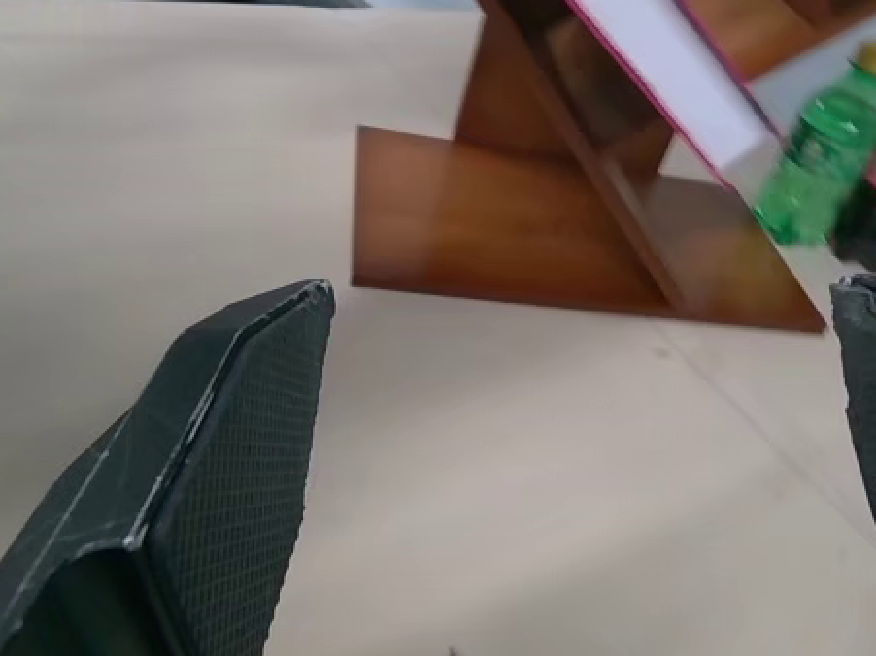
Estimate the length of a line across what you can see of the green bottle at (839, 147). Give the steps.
Physical size ≈ 5.2 cm
Endpoints: (796, 124), (864, 161)
Size in pixels = √((864 - 796)² + (161 - 124)²) = 77 px
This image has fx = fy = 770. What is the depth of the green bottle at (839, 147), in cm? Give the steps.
Distance = focal length × physical size / size in pixels = 770 × 5.2 / 77 = 52.0 cm
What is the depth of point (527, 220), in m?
0.470
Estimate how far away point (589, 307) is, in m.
0.425
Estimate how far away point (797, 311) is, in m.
0.490
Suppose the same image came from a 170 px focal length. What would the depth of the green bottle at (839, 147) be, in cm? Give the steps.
Distance = focal length × physical size / size in pixels = 170 × 5.2 / 77 = 11.5 cm
